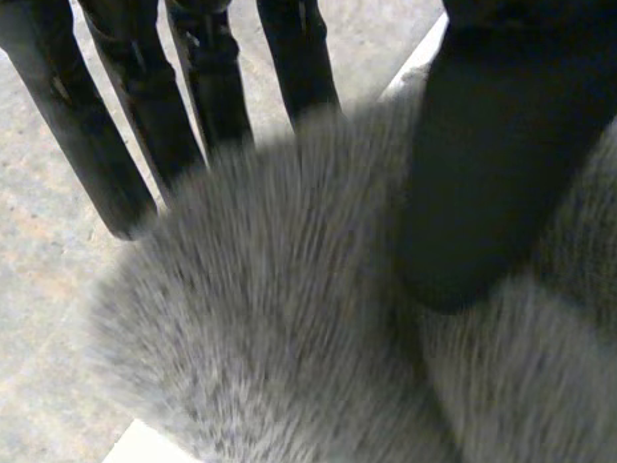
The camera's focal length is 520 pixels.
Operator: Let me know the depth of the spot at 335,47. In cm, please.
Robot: 60.4cm
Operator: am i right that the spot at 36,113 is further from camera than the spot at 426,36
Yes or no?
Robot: no
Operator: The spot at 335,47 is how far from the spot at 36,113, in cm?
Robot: 32.6cm
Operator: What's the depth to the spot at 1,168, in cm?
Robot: 48.1cm
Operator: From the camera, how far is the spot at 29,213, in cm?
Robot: 49.1cm
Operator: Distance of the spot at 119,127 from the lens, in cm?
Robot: 52.0cm
